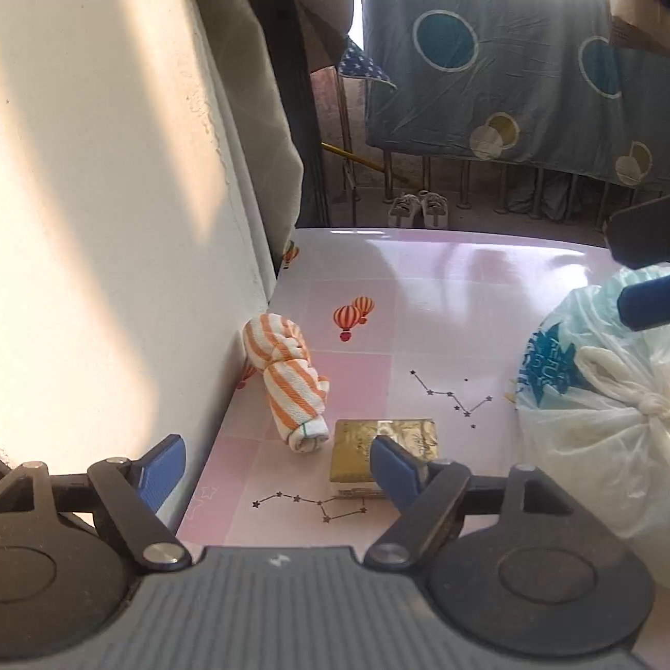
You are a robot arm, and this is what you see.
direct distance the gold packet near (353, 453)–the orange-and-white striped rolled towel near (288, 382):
0.08 m
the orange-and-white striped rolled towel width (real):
0.04 m
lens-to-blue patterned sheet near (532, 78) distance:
0.78 m
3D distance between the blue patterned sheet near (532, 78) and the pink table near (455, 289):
1.09 m
